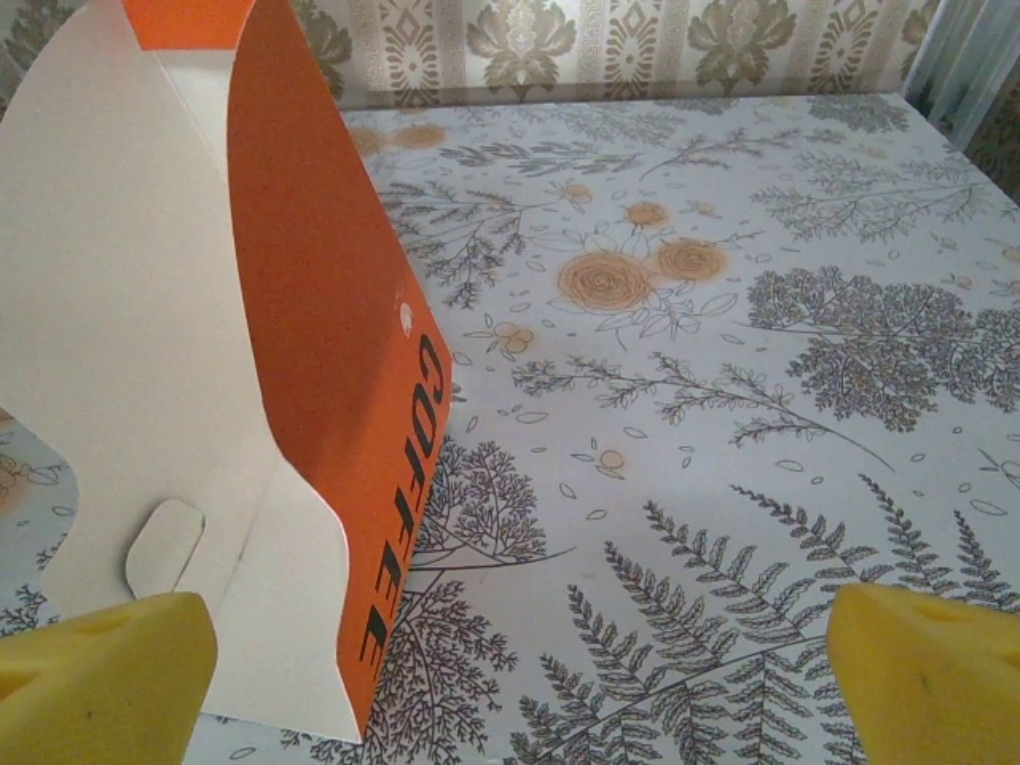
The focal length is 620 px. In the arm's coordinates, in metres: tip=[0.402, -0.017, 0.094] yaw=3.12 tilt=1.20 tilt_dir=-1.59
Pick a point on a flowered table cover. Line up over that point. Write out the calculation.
Flowered table cover: pixel (730, 317)
Spot straight below the gripper: (526, 752)
Gap right in the image ≈ 0.088 m
Gap up in the image ≈ 0.154 m
Image right, in the arm's axes = (cos(yaw), sin(yaw)) = (cos(3.12), sin(3.12)) = (-1.000, 0.022)
Image up, in the arm's axes = (-sin(yaw), cos(yaw)) = (-0.022, -1.000)
Move = gap right * image right + gap up * image up = 0.088 * (-1.000, 0.022) + 0.154 * (-0.022, -1.000) = (-0.091, -0.152) m
New position = tip + move = (0.402, -0.017) + (-0.091, -0.152) = (0.311, -0.169) m
Distance to move = sqrt((-0.091)^2 + (-0.152)^2) = 0.177 m
Lined up to begin with (within 0.02 m)? 0.177 >= 0.02, so no
